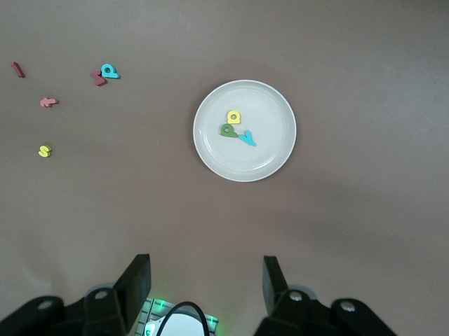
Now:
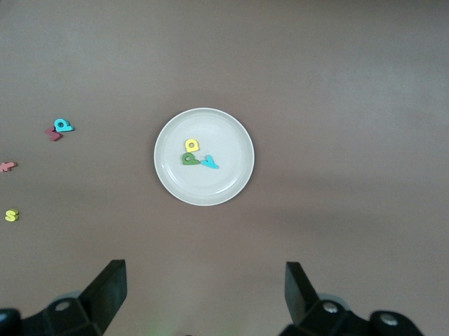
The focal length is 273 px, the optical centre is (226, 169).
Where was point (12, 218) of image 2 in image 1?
[45, 154]
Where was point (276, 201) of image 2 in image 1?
[304, 191]
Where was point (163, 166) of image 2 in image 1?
[200, 132]
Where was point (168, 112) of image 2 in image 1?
[216, 78]
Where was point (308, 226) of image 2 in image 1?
[331, 222]
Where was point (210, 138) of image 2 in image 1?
[254, 113]
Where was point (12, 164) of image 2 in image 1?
[54, 100]
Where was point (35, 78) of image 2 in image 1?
[91, 17]
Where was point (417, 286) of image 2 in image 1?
[426, 305]
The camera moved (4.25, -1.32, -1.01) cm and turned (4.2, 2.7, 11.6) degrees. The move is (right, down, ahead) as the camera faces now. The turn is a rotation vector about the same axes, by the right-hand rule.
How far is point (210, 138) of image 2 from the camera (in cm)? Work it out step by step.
In image 1: (254, 113)
Lens distortion: small
Corrected for the turn = (254, 113) rotated by (-4.2, -2.7, -11.6) degrees = (231, 130)
Shift in x = 231 - 210 = 21 px
Pixels from centre = 231 - 226 = 5 px
Depth = (focal length * move right - pixels from centre * move ahead) / shift = (273 * 4.25 - 5 * (-1.01)) / 21 = (1160.25 - (-5.05)) / 21 = 1165.3 / 21 = 55.5 cm
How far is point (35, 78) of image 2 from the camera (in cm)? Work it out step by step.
In image 1: (91, 17)
Lens distortion: small
Corrected for the turn = (91, 17) rotated by (-4.2, -2.7, -11.6) degrees = (54, 69)
Shift in x = 54 - 35 = 19 px
Pixels from centre = 54 - 226 = -172 px
Depth = (focal length * move right - pixels from centre * move ahead) / shift = (273 * 4.25 - (-172) * (-1.01)) / 19 = (1160.25 - 173.72) / 19 = 986.53 / 19 = 51.9 cm
